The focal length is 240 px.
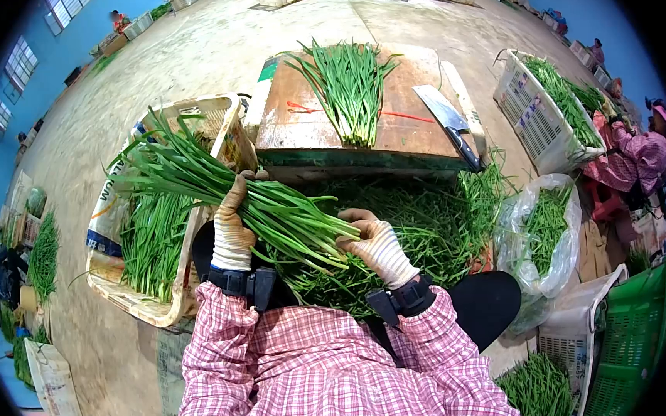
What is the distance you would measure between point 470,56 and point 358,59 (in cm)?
143.6

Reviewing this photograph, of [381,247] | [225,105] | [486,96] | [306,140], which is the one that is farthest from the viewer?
[486,96]

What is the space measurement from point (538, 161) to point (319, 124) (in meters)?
1.189

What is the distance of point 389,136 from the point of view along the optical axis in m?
0.500

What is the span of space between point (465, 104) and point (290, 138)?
1.715 feet

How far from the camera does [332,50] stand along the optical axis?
0.646m

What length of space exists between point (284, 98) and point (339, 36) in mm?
1281

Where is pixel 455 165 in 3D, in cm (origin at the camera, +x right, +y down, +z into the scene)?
(37.1, -13.4, 64.4)

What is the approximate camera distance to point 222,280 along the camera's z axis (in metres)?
0.308

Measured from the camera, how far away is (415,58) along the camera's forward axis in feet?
2.094

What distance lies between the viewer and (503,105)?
1.044 meters

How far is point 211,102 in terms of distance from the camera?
2.107 ft

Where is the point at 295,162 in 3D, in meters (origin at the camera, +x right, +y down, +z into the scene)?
(-0.110, -0.135, 0.683)

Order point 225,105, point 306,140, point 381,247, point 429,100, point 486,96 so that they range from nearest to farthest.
1. point 381,247
2. point 306,140
3. point 429,100
4. point 225,105
5. point 486,96

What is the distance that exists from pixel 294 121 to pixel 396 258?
1.241ft

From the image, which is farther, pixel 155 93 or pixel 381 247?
pixel 155 93

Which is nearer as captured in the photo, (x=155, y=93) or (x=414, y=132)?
(x=414, y=132)

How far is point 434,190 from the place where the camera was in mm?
705

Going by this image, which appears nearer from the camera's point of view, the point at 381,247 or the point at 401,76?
the point at 381,247

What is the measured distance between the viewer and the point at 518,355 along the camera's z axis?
0.600 m

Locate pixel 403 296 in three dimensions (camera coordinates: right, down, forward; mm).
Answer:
(107, 132, 327)

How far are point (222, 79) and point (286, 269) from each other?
4.077 feet

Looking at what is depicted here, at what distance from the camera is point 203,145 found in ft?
2.514
